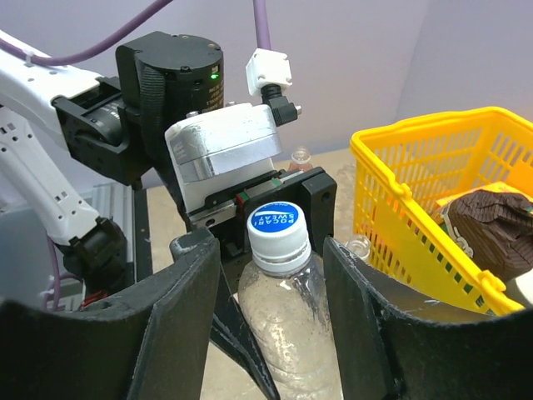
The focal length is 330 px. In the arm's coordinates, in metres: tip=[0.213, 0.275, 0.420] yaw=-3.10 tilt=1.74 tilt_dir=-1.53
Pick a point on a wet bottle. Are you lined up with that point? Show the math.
Wet bottle: pixel (281, 285)
Where the gripper would land, going straight down: (270, 257)
Gap right in the image ~ 0.006 m
Gap up in the image ~ -0.001 m
Image right, in the arm's axes = (cos(yaw), sin(yaw)) = (cos(-3.10), sin(-3.10)) = (-0.999, -0.042)
Image up, in the arm's axes = (-sin(yaw), cos(yaw)) = (0.042, -0.999)
Move = gap right * image right + gap up * image up = 0.006 * (-0.999, -0.042) + (-0.001) * (0.042, -0.999) = (-0.006, 0.001) m
Goal = tip + move = (0.213, 0.275) + (-0.006, 0.001) = (0.207, 0.276) m
Distance to move = sqrt((-0.006)**2 + 0.001**2) = 0.006 m
Lined up (within 0.02 m)? 0.006 < 0.02, so yes
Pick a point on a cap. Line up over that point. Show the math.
Cap: pixel (278, 235)
Where the gripper would land, going straight down: (270, 257)
Gap right in the image ~ 0.004 m
Gap up in the image ~ 0.005 m
Image right, in the arm's axes = (cos(yaw), sin(yaw)) = (cos(-3.10), sin(-3.10)) = (-0.999, -0.042)
Image up, in the arm's axes = (-sin(yaw), cos(yaw)) = (0.042, -0.999)
Move = gap right * image right + gap up * image up = 0.004 * (-0.999, -0.042) + 0.005 * (0.042, -0.999) = (-0.004, -0.005) m
Goal = tip + move = (0.213, 0.275) + (-0.004, -0.005) = (0.209, 0.270) m
Distance to move = sqrt((-0.004)**2 + (-0.005)**2) = 0.006 m
Lined up already (within 0.02 m)? 0.006 < 0.02, so yes
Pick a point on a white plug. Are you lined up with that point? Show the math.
White plug: pixel (267, 67)
Where the gripper would land, going straight down: (270, 257)
Gap right in the image ~ 0.000 m
Gap up in the image ~ 0.061 m
Image right, in the arm's axes = (cos(yaw), sin(yaw)) = (cos(-3.10), sin(-3.10)) = (-0.999, -0.042)
Image up, in the arm's axes = (-sin(yaw), cos(yaw)) = (0.042, -0.999)
Move = gap right * image right + gap up * image up = 0.000 * (-0.999, -0.042) + 0.061 * (0.042, -0.999) = (0.003, -0.061) m
Goal = tip + move = (0.213, 0.275) + (0.003, -0.061) = (0.216, 0.214) m
Distance to move = sqrt(0.003**2 + (-0.061)**2) = 0.061 m
Lined up (within 0.02 m)? 0.061 >= 0.02, so no
